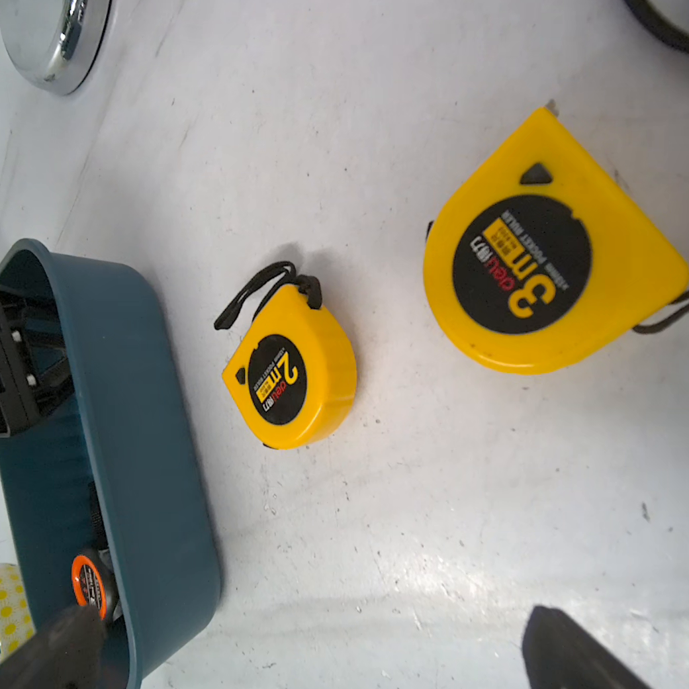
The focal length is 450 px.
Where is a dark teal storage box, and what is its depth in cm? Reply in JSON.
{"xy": [115, 437], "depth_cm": 22.8}
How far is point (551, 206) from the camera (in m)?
0.115
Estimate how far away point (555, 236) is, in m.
0.115
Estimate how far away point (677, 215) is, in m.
0.118
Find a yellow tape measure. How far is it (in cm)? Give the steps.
Pixel: (548, 267)
Endpoints: (463, 186), (608, 341)
Size in pixels = √((608 - 463)² + (341 - 186)²) = 212 px
Physical size ≈ 5.5 cm
Depth = focal length · physical size / size in pixels = 450 · 5.5 / 212 = 11.7 cm
